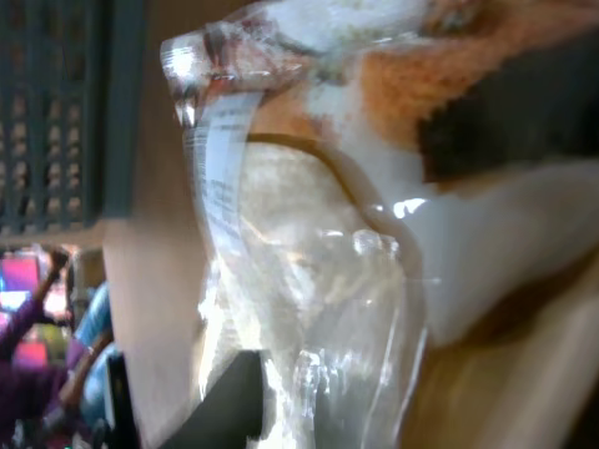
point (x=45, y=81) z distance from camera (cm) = 37
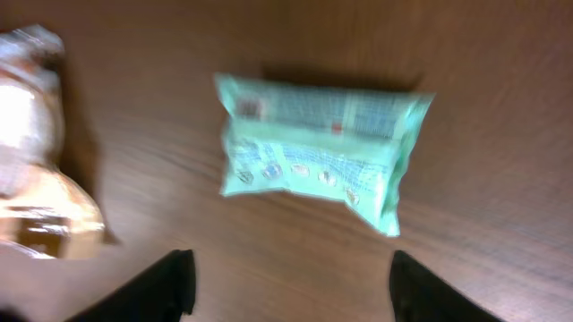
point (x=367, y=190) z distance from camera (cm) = 17
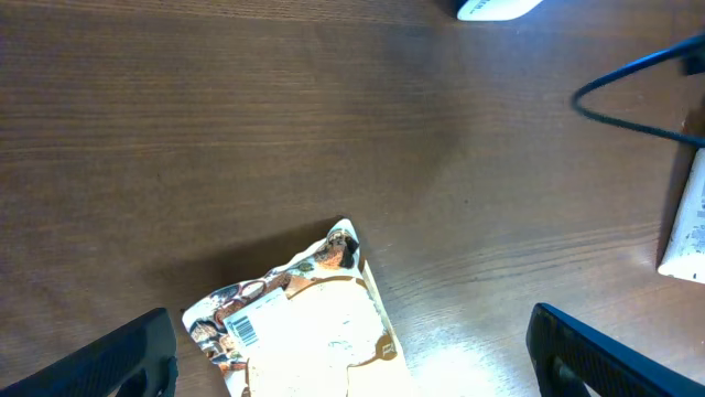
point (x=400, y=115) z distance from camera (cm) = 34
